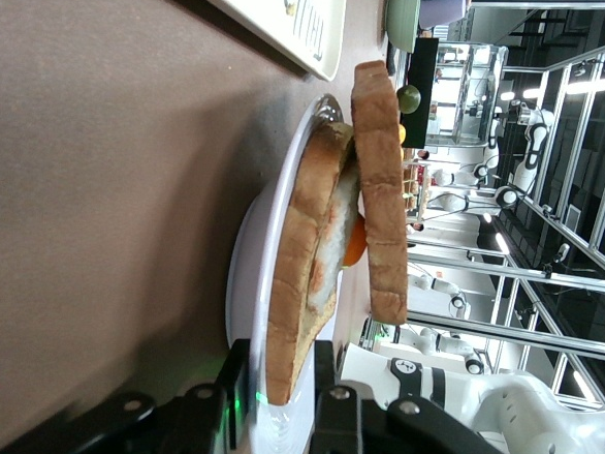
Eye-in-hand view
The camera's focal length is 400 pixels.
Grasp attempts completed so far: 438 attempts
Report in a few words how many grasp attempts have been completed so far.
438 attempts
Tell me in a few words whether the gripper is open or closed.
It is open
quick q: the spot at pixel (104,73) farther from cam than the spot near (333,243)? Write 1 for yes and 0 for no.
0
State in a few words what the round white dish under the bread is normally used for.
holding or serving food
How much further away from here is the spot at pixel (218,262) than the spot at pixel (82,255)? Use cm.
8.0cm.
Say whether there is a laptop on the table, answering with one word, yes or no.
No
Which has more distance from the camera: the spot at pixel (422,366) or the spot at pixel (167,102)?
The spot at pixel (422,366).
What's the z-distance of the spot at pixel (365,130) from the camera? Use cm.
16.3cm.
